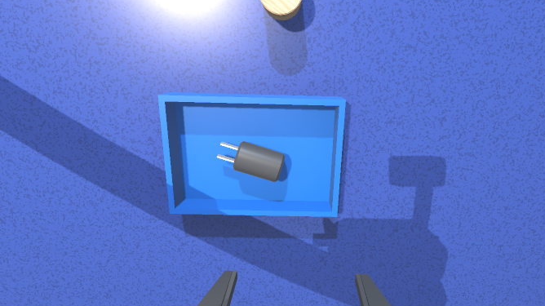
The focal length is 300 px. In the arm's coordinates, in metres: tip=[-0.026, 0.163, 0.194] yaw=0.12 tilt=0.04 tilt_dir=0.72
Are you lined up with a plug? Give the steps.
Plug: pixel (256, 161)
Going straight down, the gripper lands at: (293, 161)
Offset right in the picture ≈ -0.033 m
Offset up in the picture ≈ 0.008 m
Picture right, in the arm's axes = (cos(yaw), sin(yaw)) = (cos(0.12), sin(0.12)) = (0.993, 0.120)
Picture up, in the arm's axes = (-sin(yaw), cos(yaw)) = (-0.120, 0.993)
Move = offset right × picture right + offset up × picture up = -0.033 × (0.993, 0.120) + 0.008 × (-0.120, 0.993) = (-0.034, 0.004) m
New position = tip + move = (-0.026, 0.163) + (-0.034, 0.004) = (-0.060, 0.167) m
Distance to move = √((-0.034)² + 0.004²) = 0.034 m
Lined up (within 0.02 m)? 0.034 ≥ 0.02, so no
